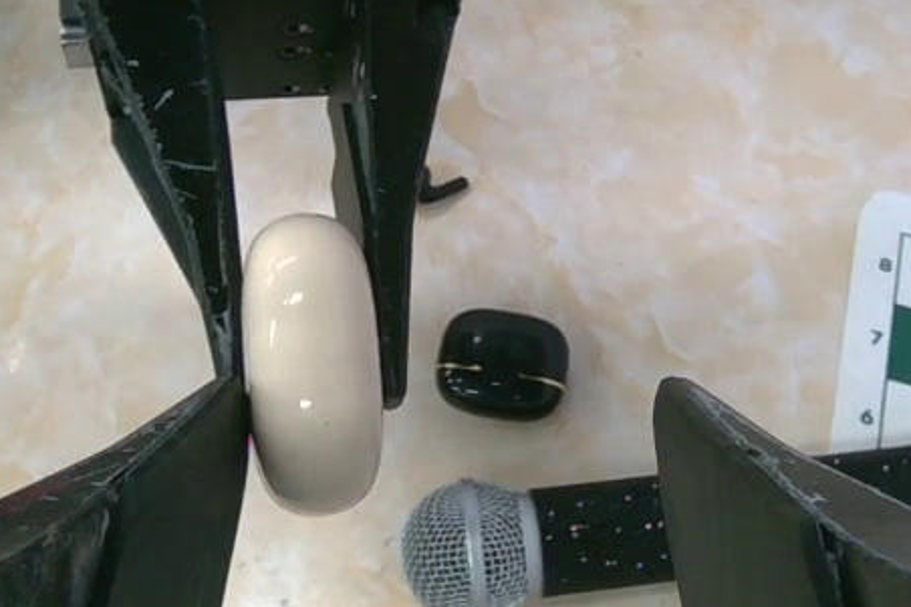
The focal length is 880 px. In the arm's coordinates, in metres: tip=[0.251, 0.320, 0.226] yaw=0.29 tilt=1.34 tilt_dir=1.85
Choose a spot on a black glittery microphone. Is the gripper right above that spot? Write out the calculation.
Black glittery microphone: at (504, 549)
Spot straight below the gripper: (444, 557)
Offset right in the image: about 0.021 m
Offset up in the image: about 0.003 m
Image right, in the arm's axes = (cos(yaw), sin(yaw)) = (cos(0.29), sin(0.29)) = (0.958, 0.286)
Image up, in the arm's axes = (-sin(yaw), cos(yaw)) = (-0.286, 0.958)
Move = offset right * image right + offset up * image up = 0.021 * (0.958, 0.286) + 0.003 * (-0.286, 0.958) = (0.019, 0.009) m
Target = tip + move = (0.251, 0.320) + (0.019, 0.009) = (0.270, 0.329) m
Length of the move = sqrt(0.019^2 + 0.009^2) = 0.021 m
Lined up (within 0.02 m)? 0.021 >= 0.02, so no
